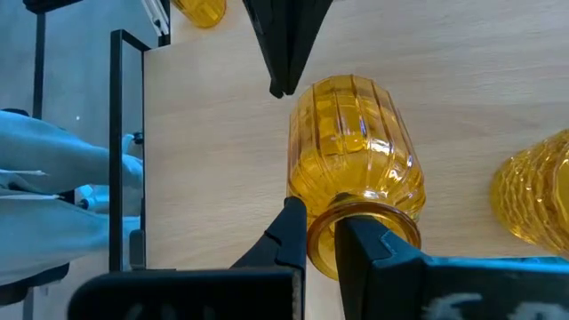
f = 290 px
**Compare the surface at (396, 166) with the surface at (171, 213): which one is closer to the camera? Tell me briefly.**
It's the surface at (396, 166).

**Compare the surface at (446, 145) with the surface at (152, 148): which one is closer to the camera? Tell me briefly.**
It's the surface at (446, 145).

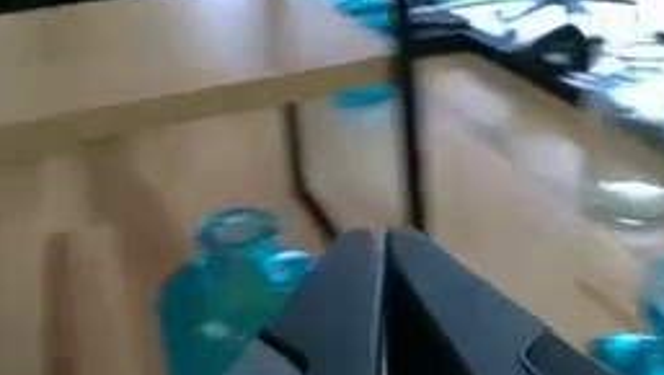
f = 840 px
**Compare the surface at (238, 319) with the surface at (450, 321): which one is closer to the camera? Tell me briefly.**
It's the surface at (450, 321).

**Compare the surface at (432, 71) with the surface at (334, 166): which one is closer to the camera? Tell me briefly.**
It's the surface at (334, 166).

